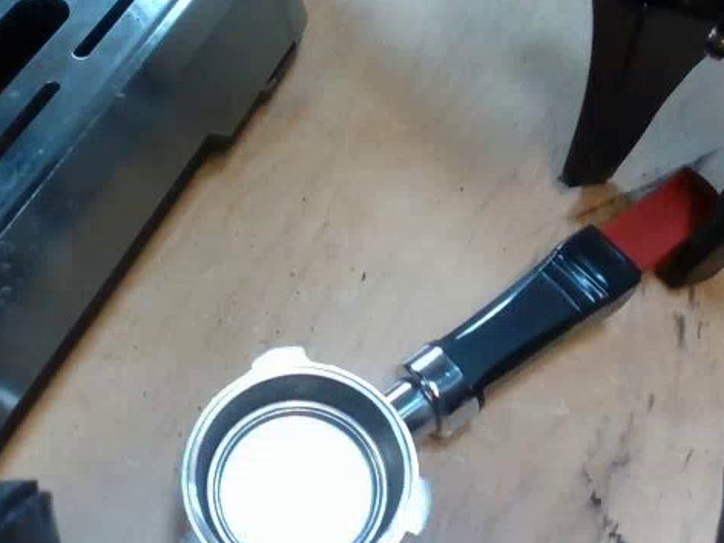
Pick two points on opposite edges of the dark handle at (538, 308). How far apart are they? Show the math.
Real size ≈ 2.1 cm
Edges: (517, 282), (560, 336)
Apparent size = √((560 - 517)² + (336 - 282)²) = 69 px
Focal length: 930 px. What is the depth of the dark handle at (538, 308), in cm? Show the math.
Depth = focal length · real size / apparent size = 930 · 2.1 / 69 = 28.3 cm
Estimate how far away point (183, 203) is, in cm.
33.2
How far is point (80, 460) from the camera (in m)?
0.28
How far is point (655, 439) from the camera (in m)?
0.29
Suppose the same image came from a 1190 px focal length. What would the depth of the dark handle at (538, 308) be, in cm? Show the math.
Depth = focal length · real size / apparent size = 1190 · 2.1 / 69 = 36.2 cm
